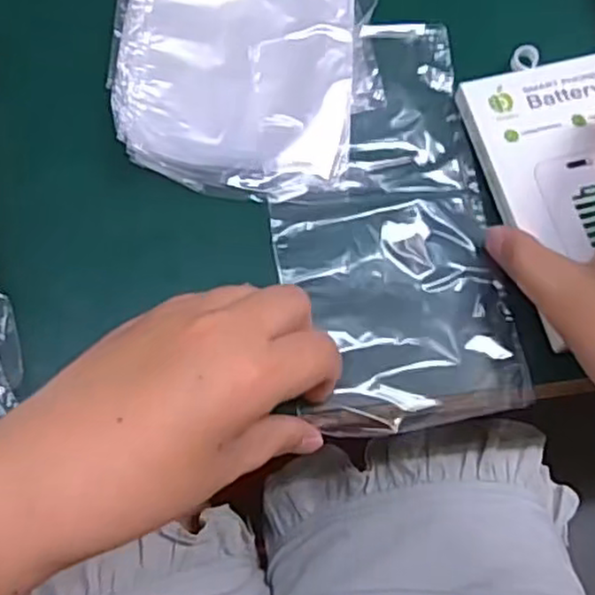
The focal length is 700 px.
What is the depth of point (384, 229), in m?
0.315
